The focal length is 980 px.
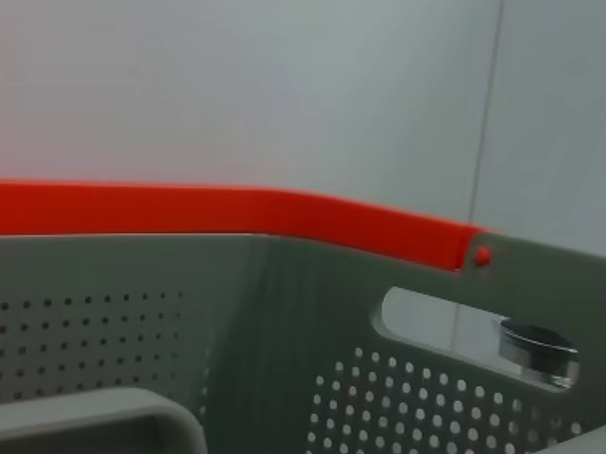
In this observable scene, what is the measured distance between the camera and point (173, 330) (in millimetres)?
491

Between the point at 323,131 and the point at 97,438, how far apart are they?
16.63 inches

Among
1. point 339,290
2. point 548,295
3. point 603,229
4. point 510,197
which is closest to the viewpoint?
point 548,295

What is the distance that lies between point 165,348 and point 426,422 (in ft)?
0.434

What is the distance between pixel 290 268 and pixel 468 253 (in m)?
0.101

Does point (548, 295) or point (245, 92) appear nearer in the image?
point (548, 295)

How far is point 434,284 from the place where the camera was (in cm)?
47.3

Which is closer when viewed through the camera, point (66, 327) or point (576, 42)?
point (66, 327)

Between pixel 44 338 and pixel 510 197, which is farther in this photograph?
pixel 510 197

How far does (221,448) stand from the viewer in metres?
0.518

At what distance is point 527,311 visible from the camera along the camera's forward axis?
43.9 centimetres

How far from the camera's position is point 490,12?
655 millimetres

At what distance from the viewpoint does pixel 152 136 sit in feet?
1.600

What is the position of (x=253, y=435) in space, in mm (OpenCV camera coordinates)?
(-26, 110, 521)

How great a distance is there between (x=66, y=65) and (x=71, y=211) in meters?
0.068

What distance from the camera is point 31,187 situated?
427 mm

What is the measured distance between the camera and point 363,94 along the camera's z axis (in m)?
0.586

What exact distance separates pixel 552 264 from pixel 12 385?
242 mm

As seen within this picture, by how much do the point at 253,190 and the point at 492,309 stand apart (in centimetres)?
14.0

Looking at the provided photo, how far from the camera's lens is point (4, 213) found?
41.9 cm

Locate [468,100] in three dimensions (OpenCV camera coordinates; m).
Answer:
(0.111, -0.086, 0.657)

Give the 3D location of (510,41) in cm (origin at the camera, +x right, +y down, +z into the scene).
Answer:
(14.4, -13.0, 67.7)

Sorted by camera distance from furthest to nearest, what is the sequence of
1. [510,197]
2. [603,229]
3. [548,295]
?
1. [603,229]
2. [510,197]
3. [548,295]
